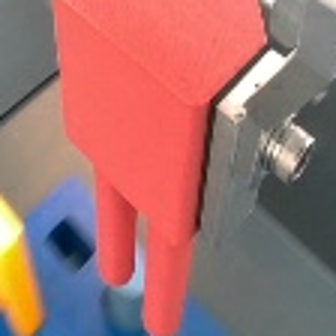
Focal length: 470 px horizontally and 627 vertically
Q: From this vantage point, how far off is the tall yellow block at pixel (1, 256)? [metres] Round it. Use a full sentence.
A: From the viewpoint of this photo, the tall yellow block at pixel (1, 256) is 0.30 m away.
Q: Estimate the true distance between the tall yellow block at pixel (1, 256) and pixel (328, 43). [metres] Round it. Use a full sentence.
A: The direct distance between the tall yellow block at pixel (1, 256) and pixel (328, 43) works out to 0.26 m.
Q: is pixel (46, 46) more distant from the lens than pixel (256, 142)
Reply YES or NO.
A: YES
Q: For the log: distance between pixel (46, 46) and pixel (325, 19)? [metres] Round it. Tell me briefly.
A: The distance separating pixel (46, 46) and pixel (325, 19) is roughly 0.55 m.
